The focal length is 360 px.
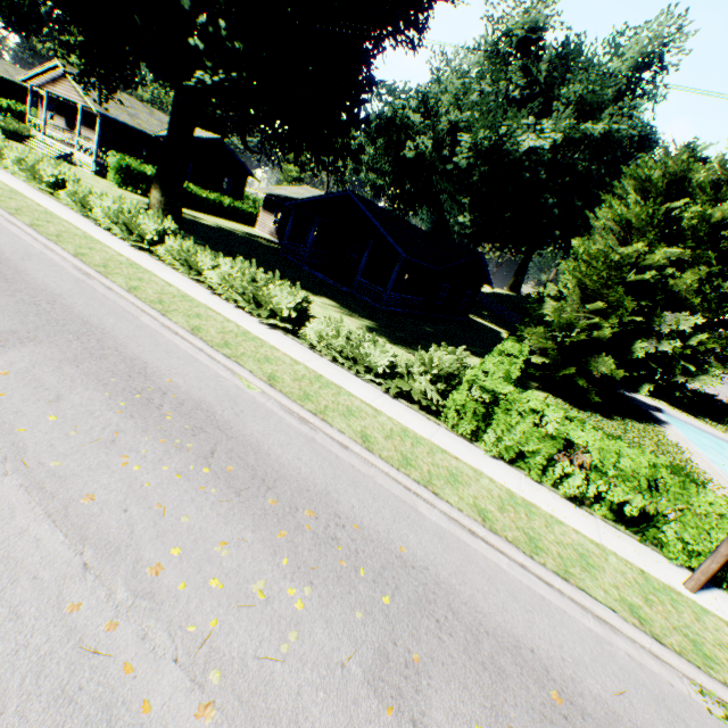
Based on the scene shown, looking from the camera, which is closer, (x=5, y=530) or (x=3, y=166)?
(x=5, y=530)

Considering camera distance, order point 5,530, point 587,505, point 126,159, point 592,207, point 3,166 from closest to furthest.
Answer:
point 5,530 → point 587,505 → point 3,166 → point 126,159 → point 592,207

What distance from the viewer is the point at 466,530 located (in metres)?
6.39

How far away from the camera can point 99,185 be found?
82.4ft

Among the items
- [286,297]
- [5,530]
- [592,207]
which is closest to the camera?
[5,530]

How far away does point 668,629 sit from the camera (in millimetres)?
5852

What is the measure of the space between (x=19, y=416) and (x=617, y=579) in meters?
9.88

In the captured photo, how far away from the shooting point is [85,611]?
3281mm

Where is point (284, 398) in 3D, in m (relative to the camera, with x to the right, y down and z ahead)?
(-1.72, 0.76, 7.93)

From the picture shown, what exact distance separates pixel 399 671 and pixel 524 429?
250 inches

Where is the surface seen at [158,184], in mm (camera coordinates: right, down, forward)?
(-11510, -10044, 20406)

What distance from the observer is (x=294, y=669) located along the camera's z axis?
349cm

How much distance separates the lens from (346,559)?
192 inches

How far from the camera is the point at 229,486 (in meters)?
5.24

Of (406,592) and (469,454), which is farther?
(469,454)

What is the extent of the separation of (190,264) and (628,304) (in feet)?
60.6

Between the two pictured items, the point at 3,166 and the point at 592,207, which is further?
the point at 592,207

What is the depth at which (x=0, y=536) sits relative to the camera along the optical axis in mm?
3562

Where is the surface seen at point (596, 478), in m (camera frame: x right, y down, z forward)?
(5.34, 2.63, 8.36)

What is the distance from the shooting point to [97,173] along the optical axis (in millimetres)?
28609

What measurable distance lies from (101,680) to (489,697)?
3765mm

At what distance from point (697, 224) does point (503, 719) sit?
4123cm

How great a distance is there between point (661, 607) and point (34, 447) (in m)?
9.97
